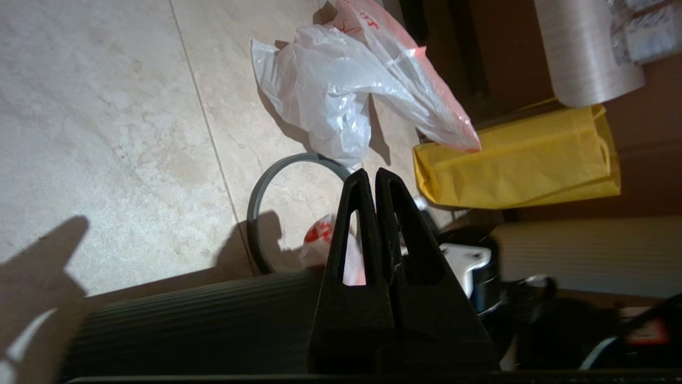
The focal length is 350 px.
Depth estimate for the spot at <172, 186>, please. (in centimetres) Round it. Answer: About 49 centimetres
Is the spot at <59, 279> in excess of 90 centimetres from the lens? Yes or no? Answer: No
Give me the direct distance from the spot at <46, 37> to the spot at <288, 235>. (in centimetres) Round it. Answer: About 41 centimetres
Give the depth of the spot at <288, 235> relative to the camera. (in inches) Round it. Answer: About 23 inches
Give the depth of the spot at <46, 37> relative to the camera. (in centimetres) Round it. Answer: About 41 centimetres
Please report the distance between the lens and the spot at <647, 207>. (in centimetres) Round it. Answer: About 84 centimetres
